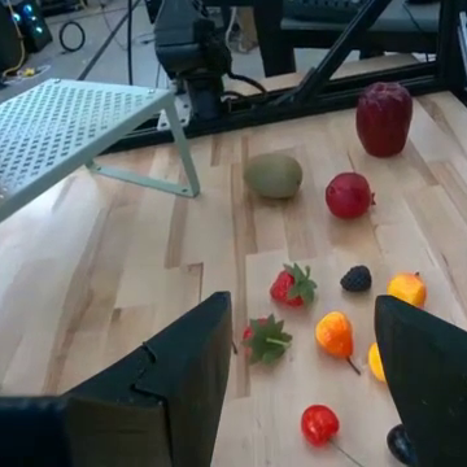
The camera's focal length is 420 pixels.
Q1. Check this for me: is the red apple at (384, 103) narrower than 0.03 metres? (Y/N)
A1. N

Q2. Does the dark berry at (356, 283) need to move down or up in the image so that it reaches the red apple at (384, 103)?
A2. Up

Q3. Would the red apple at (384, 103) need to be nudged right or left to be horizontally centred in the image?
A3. Left

